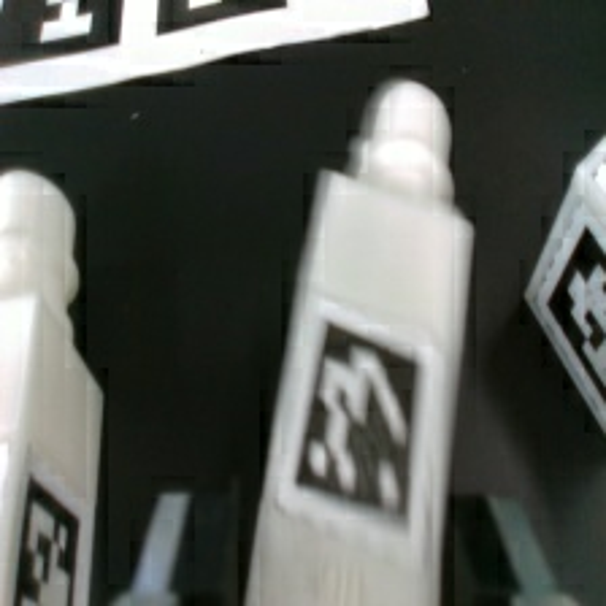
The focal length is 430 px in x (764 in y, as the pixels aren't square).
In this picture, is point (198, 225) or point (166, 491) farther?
point (198, 225)

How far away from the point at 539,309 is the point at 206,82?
110 millimetres

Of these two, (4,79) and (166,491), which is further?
(4,79)

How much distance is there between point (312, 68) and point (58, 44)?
9.4 centimetres

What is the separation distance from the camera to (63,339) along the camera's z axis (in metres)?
0.096

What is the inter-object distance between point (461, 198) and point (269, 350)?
63mm

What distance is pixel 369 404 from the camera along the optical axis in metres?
0.078

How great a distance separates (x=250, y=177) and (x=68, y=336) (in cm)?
5.6

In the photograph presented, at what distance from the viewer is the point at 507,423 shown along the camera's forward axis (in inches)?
4.20

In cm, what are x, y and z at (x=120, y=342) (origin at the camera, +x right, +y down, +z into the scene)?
(-5.2, 0.7, 11.8)

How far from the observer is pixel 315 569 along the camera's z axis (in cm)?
6.9

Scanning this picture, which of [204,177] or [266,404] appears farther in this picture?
[204,177]

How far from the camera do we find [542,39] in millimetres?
146

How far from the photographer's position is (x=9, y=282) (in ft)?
0.312

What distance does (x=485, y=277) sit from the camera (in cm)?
11.9

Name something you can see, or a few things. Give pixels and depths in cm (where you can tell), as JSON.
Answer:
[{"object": "bar leg", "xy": [366, 353], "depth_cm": 8.1}, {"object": "marker board", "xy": [293, 22]}]

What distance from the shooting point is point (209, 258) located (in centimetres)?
12.5

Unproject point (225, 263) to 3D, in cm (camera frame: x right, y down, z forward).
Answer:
(-2.4, -0.6, 12.5)
